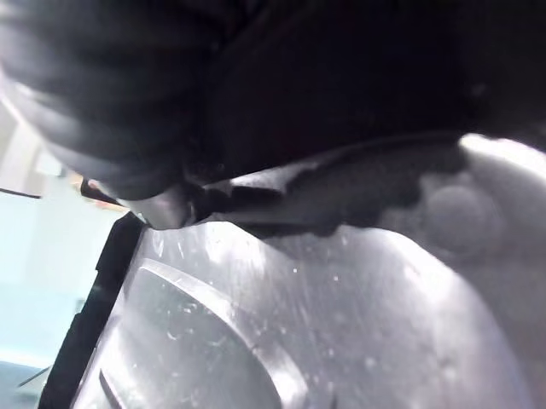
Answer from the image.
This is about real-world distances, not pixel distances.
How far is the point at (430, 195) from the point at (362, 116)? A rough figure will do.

0.03 metres

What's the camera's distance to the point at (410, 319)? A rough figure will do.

0.07 metres

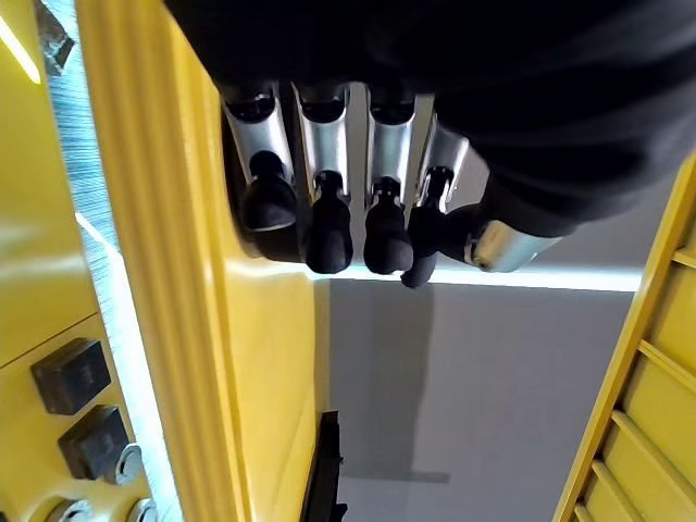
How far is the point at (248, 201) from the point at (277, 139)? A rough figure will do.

0.02 metres

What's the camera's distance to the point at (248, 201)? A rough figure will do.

0.12 metres

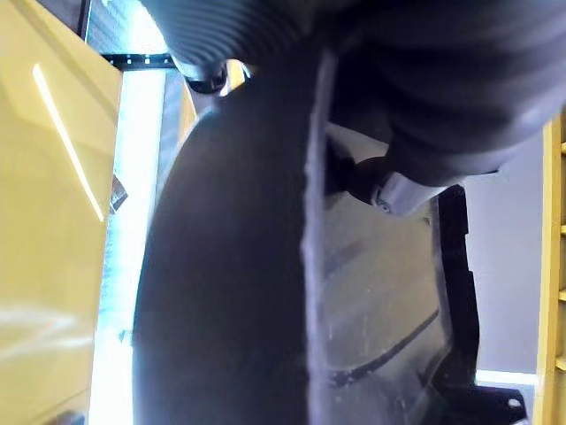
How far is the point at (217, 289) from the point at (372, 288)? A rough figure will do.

0.11 metres

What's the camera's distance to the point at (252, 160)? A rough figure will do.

0.06 metres

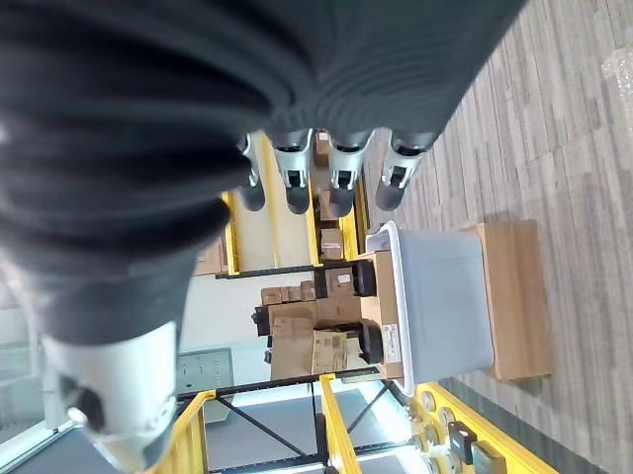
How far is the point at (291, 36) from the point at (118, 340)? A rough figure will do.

0.07 metres

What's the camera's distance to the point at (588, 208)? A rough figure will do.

0.90 metres

